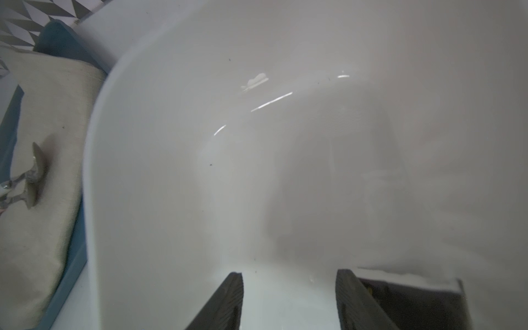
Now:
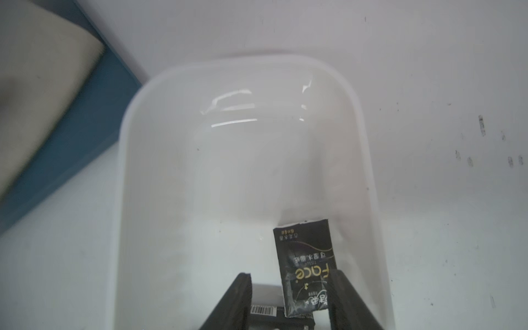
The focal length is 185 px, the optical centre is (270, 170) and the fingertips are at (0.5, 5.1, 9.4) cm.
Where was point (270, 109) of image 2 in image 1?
[293, 77]
